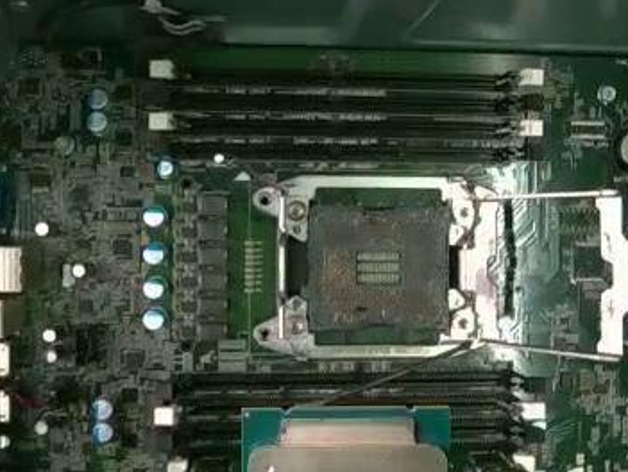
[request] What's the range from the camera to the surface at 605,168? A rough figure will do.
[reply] ~31 cm
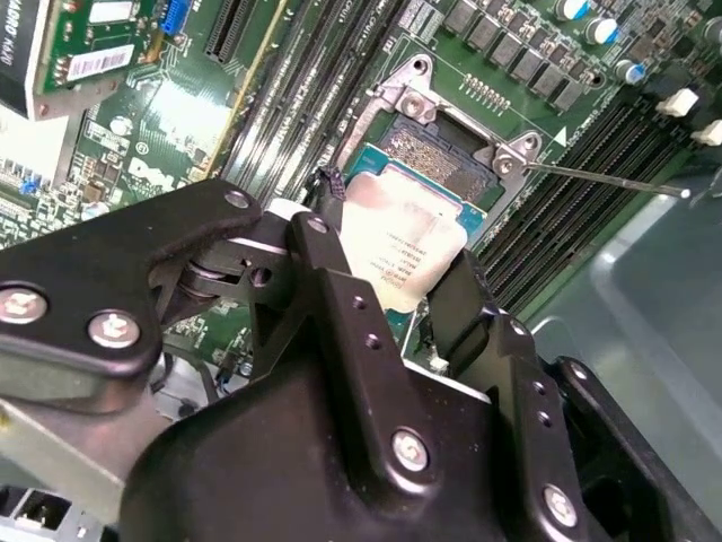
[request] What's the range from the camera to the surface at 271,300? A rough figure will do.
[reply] ~11 cm
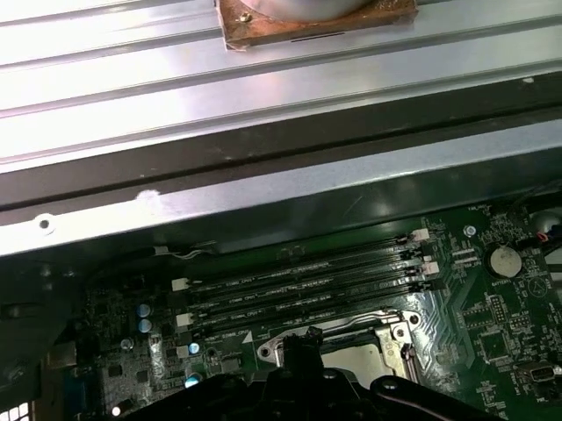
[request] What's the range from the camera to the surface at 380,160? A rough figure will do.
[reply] ~8 cm
